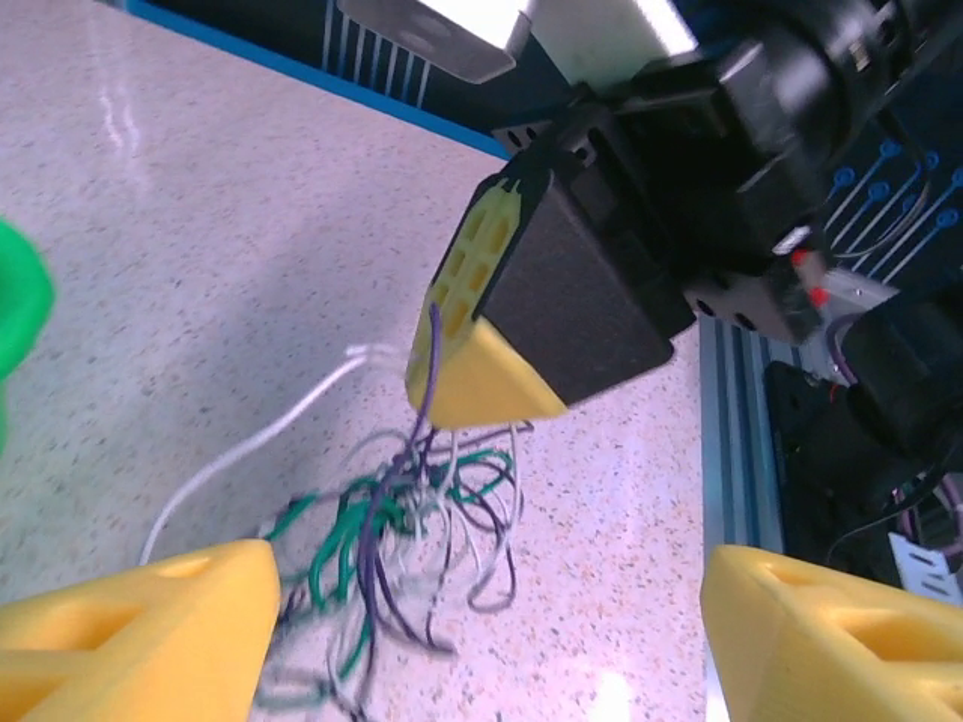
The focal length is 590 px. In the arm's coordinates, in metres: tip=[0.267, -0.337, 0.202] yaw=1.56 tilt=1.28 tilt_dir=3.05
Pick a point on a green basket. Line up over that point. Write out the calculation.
Green basket: at (24, 279)
Spot straight below the gripper: below the image
Gap right in the image ≈ -0.159 m
Gap up in the image ≈ 0.132 m
Image right, in the arm's axes = (cos(yaw), sin(yaw)) = (cos(1.56), sin(1.56)) = (0.011, 1.000)
Image up, in the arm's axes = (-sin(yaw), cos(yaw)) = (-1.000, 0.011)
Move = gap right × image right + gap up × image up = -0.159 × (0.011, 1.000) + 0.132 × (-1.000, 0.011) = (-0.134, -0.158) m
Target = tip + move = (0.267, -0.337) + (-0.134, -0.158) = (0.133, -0.495) m
Length of the move = √((-0.134)² + (-0.158)²) = 0.207 m
Already lined up (within 0.02 m)? 0.207 ≥ 0.02, so no
